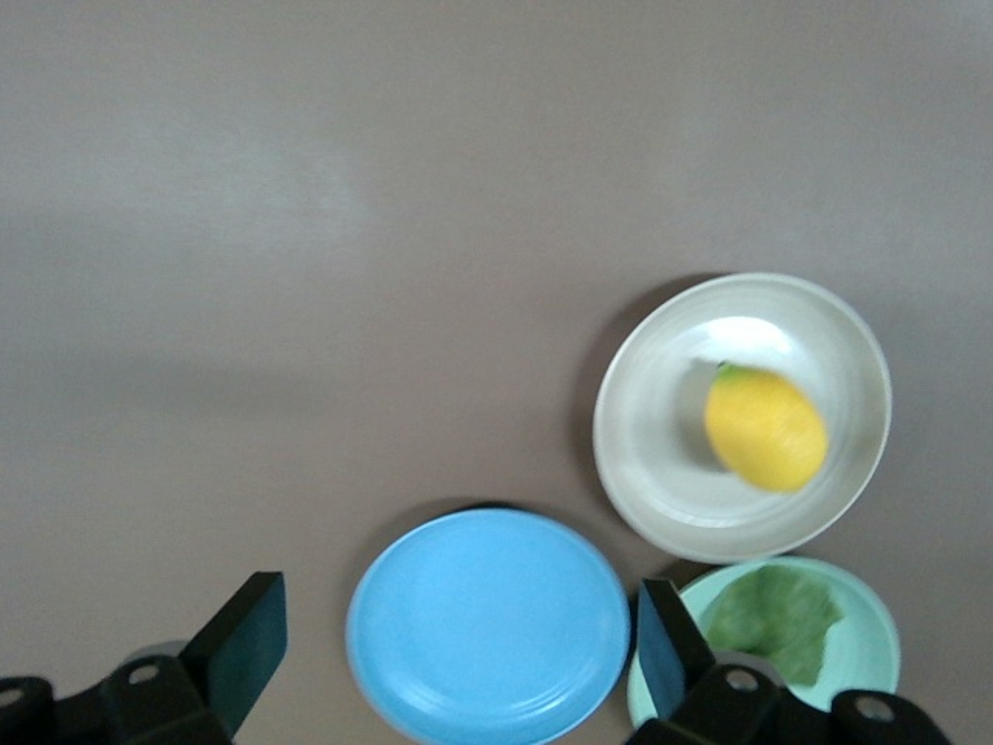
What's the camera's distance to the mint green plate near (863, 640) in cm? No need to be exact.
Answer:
~44 cm
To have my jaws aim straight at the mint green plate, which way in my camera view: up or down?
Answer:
down
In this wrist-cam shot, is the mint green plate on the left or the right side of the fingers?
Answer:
right
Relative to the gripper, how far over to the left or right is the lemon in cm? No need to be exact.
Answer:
right: 17 cm
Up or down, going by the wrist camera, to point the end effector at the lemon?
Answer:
up
